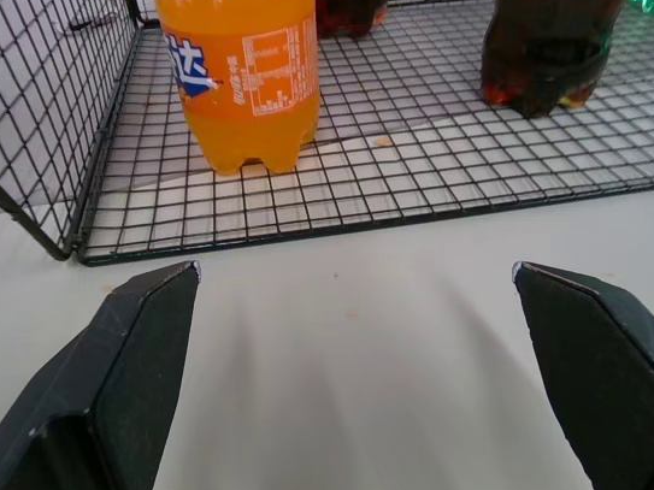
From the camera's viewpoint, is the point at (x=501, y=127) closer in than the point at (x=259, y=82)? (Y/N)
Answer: N
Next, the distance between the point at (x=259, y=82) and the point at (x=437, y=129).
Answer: roughly 10.5 cm
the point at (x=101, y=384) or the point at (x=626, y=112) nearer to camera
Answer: the point at (x=101, y=384)
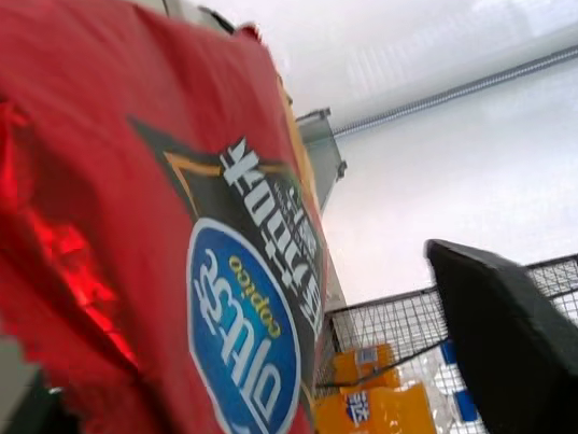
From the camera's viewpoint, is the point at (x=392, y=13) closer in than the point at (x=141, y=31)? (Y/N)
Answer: N
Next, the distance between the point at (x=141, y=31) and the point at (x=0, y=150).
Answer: roughly 4.3 cm
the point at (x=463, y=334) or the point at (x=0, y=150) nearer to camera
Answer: the point at (x=0, y=150)
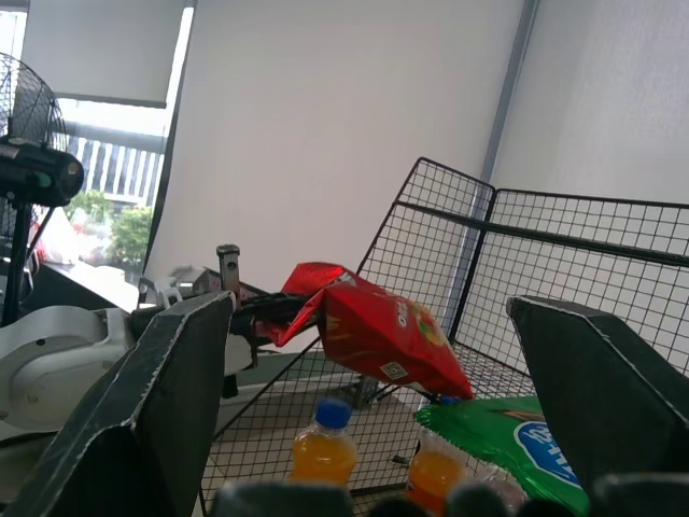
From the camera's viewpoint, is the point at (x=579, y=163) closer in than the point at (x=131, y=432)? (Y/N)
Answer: N
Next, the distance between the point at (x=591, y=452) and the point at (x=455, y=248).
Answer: roughly 75.3 cm
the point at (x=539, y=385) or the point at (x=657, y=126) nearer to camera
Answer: the point at (x=539, y=385)
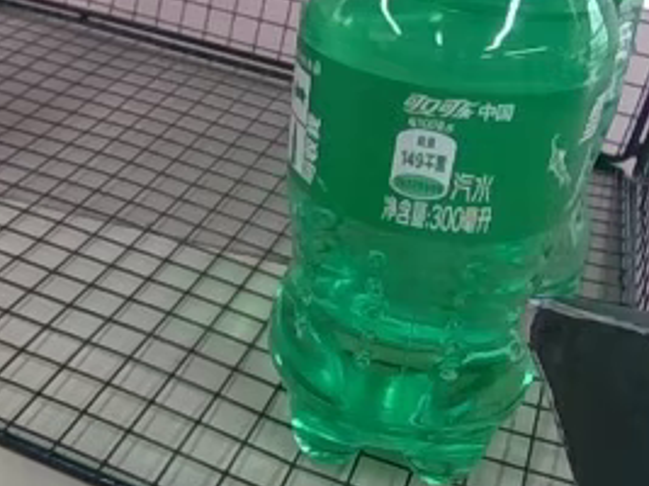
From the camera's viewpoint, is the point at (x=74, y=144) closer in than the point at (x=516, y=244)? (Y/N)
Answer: N
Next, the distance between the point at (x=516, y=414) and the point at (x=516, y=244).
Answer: roughly 8.0 cm
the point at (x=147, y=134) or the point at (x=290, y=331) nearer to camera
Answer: the point at (x=290, y=331)
